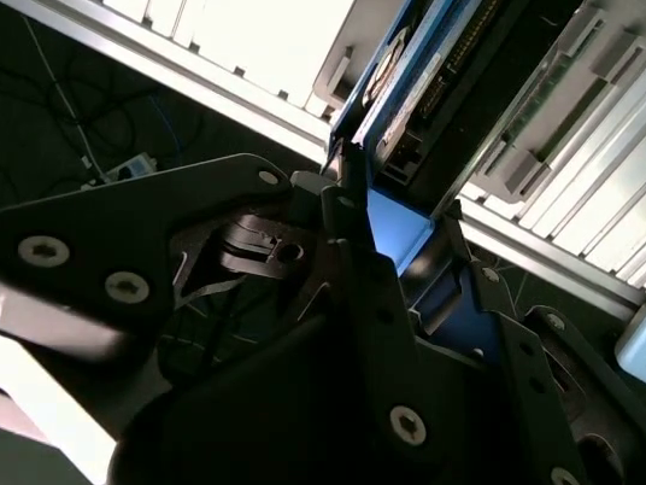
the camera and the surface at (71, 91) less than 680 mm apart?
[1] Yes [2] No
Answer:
2
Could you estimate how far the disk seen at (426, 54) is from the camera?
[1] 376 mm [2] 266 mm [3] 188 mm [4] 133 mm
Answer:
4
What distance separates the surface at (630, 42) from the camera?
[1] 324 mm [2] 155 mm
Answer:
1
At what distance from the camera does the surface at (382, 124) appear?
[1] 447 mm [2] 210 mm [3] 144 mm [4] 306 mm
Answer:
3
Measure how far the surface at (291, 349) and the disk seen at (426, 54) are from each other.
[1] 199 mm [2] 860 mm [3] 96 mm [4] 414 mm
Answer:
3
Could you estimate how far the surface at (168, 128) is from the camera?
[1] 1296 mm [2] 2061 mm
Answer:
1
